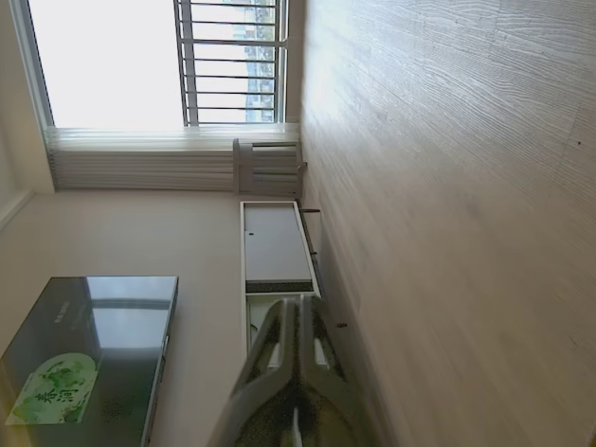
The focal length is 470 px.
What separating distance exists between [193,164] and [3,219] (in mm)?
1543

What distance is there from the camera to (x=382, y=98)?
5.361 feet

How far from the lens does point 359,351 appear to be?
6.793ft

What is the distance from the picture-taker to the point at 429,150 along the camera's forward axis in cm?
123.0

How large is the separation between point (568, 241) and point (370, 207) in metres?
1.118

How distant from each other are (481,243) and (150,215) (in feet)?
9.753

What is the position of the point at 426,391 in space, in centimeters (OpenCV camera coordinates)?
(36.2, 47.4, 130.8)

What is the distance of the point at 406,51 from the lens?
1392 mm

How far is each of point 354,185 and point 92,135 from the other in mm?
2823

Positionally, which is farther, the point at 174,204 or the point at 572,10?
the point at 174,204

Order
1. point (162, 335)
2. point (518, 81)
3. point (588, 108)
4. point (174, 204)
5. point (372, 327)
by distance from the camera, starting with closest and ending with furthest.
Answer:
point (588, 108) → point (518, 81) → point (372, 327) → point (162, 335) → point (174, 204)

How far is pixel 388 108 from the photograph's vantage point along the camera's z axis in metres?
1.569

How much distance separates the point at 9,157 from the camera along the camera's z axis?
12.923ft

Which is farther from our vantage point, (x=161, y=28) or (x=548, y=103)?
(x=161, y=28)

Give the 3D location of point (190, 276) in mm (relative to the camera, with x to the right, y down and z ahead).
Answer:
(-659, 327, 2876)

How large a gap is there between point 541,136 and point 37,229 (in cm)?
349.7

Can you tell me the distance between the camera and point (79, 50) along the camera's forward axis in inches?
155.69

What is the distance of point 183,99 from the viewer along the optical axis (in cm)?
406.9

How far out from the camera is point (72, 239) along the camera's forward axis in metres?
3.267

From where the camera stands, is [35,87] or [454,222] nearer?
[454,222]

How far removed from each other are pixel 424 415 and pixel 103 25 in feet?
12.755

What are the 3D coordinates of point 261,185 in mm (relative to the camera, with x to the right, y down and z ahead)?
(-288, -295, 3653)

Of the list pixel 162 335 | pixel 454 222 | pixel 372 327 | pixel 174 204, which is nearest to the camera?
pixel 454 222
